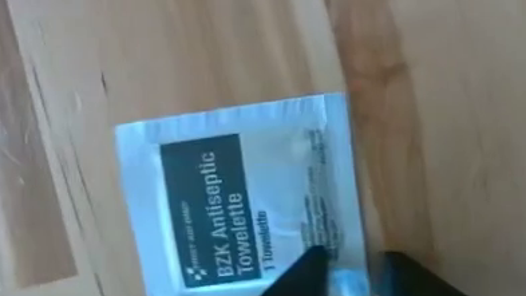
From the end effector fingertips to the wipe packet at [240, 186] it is 3.7 cm.
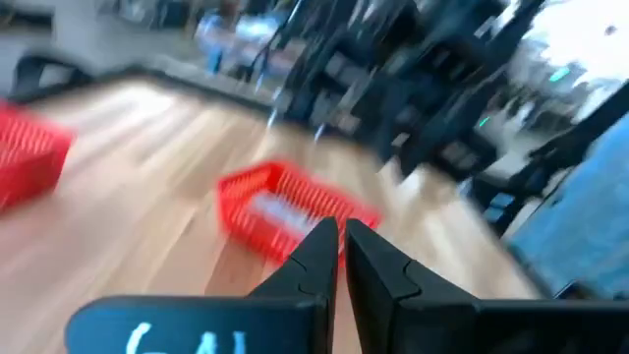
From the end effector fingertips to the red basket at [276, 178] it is 29.6 cm.
